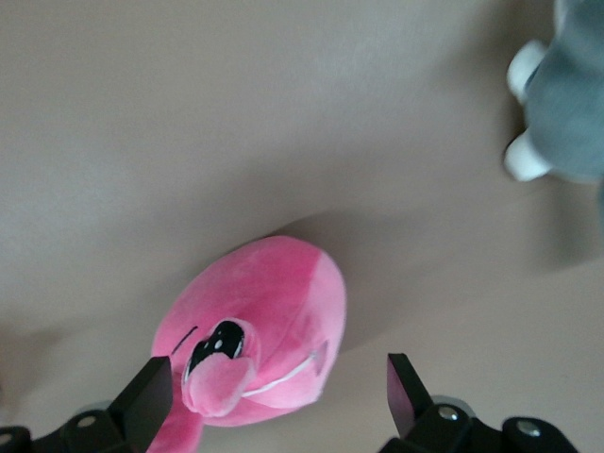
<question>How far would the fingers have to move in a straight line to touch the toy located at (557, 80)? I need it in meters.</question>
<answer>roughly 0.269 m</answer>
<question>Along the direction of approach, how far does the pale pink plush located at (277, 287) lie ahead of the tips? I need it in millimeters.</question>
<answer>roughly 106 mm</answer>
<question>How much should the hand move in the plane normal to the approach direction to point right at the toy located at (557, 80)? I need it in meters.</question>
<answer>0.192 m to the right, 0.153 m up</answer>
